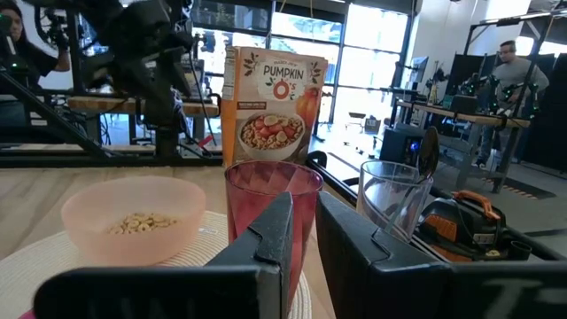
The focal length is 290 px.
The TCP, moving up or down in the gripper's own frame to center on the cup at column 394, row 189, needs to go 87 mm down.
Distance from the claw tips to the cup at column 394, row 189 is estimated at 242 mm.
